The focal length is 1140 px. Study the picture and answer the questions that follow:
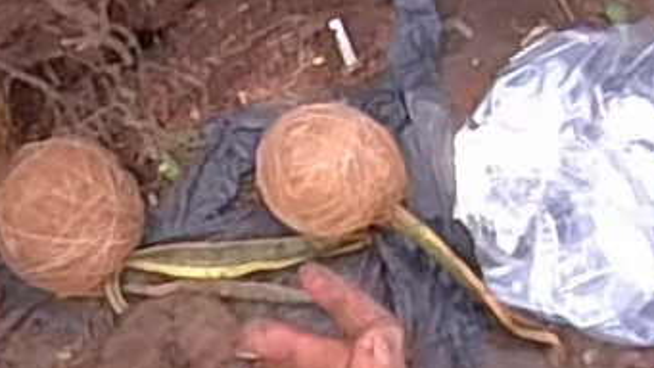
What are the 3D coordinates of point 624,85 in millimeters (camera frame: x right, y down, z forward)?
(192, -65, 761)

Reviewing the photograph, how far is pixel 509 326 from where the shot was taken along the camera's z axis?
0.685 m

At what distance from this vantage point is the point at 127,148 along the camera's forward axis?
696mm

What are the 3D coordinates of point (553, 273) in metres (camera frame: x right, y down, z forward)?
(0.131, 0.052, 0.689)

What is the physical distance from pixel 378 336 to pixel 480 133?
0.326 m

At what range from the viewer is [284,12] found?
0.735m

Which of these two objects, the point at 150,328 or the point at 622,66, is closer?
the point at 150,328

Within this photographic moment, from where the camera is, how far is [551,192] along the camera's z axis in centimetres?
72.1

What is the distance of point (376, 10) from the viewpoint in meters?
0.758

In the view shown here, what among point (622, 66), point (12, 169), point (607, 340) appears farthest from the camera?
point (622, 66)

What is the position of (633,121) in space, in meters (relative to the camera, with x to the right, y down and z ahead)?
(0.195, -0.040, 0.751)

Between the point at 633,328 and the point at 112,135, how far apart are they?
0.327 meters

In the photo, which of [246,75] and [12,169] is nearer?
[12,169]

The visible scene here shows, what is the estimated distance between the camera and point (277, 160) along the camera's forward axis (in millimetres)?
654

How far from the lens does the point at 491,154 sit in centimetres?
73.6

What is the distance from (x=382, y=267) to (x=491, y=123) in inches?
4.79

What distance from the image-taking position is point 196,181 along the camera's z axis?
0.700 meters

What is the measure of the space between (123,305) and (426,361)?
0.590ft

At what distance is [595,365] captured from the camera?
0.696 metres

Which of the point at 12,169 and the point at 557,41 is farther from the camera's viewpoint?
the point at 557,41

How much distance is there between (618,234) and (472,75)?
0.462ft

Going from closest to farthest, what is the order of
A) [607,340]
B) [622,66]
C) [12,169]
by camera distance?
1. [12,169]
2. [607,340]
3. [622,66]

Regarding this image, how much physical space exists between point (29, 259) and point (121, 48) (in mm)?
135
